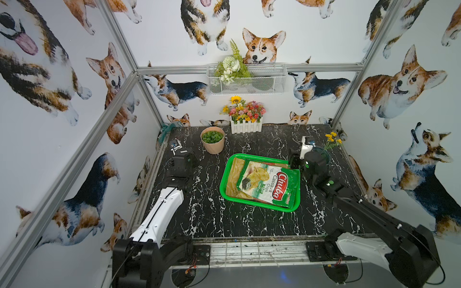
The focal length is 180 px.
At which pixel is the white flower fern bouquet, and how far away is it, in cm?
(232, 68), 79.9 cm
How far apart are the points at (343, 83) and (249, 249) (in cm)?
101.7
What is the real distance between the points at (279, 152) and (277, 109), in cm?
28.6
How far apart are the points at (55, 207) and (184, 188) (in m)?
0.336
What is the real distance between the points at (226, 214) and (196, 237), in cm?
16.2
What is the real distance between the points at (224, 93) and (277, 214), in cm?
65.2
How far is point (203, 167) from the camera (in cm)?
103.1
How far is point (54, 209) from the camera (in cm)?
48.7
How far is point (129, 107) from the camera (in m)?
0.892
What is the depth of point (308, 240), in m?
0.792
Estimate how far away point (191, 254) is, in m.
0.679
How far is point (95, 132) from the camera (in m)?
0.648
